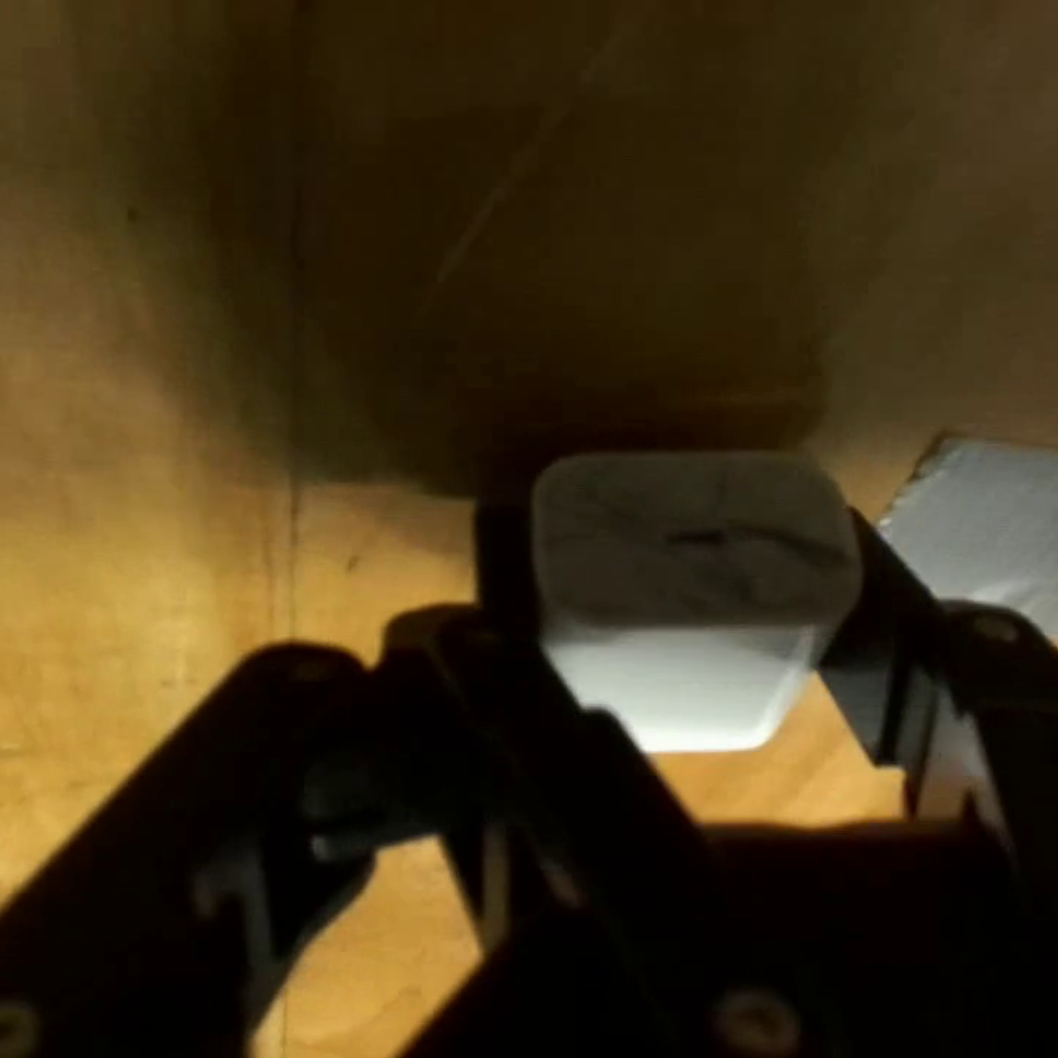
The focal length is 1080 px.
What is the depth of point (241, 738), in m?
0.103
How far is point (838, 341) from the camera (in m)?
0.144
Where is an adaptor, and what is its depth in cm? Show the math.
Position in the image: (697, 550)
Opposite edges: (536, 605), (856, 598)
Size in the image = sqrt((856 - 536)**2 + (605 - 598)**2) = 320 px
Real size ~ 3.9 cm
Distance = focal length * real size / size in the image = 1080 * 3.9 / 320 = 13.2 cm
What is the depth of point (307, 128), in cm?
11.5
